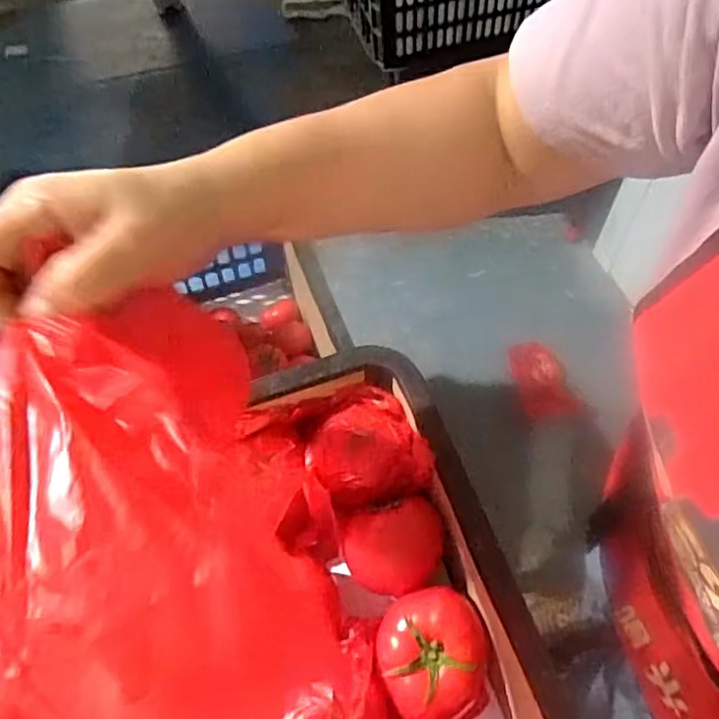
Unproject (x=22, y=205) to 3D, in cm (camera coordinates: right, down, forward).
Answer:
(-13.5, -6.3, 25.7)

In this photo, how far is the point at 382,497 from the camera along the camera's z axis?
1.464ft

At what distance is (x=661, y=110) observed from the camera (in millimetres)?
252

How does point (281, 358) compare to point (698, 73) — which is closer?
point (698, 73)

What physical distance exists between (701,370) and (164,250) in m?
0.241

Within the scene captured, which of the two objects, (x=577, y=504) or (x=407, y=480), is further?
(x=577, y=504)

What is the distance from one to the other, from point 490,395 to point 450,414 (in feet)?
0.340

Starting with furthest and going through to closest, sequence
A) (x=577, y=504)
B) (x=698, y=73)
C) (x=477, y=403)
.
(x=477, y=403) > (x=577, y=504) > (x=698, y=73)

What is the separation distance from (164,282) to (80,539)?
0.121 metres

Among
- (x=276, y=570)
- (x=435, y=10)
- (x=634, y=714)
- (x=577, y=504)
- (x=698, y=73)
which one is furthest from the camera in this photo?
(x=577, y=504)

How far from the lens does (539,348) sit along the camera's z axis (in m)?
1.412

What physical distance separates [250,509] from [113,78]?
243.2cm

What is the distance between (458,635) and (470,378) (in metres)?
1.114

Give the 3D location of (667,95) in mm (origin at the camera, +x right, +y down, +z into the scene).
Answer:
(135, -116, 244)

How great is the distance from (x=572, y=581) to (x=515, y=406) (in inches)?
14.62

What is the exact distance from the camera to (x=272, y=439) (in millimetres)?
454

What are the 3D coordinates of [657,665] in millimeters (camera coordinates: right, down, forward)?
(285, 288, 592)

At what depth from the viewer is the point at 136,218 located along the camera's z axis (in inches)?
10.29

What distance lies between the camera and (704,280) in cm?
24.0

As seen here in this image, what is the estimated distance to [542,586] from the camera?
47.48 inches

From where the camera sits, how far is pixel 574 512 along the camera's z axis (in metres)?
1.261

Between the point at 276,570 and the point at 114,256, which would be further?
the point at 276,570

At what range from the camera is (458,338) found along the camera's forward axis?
1462mm
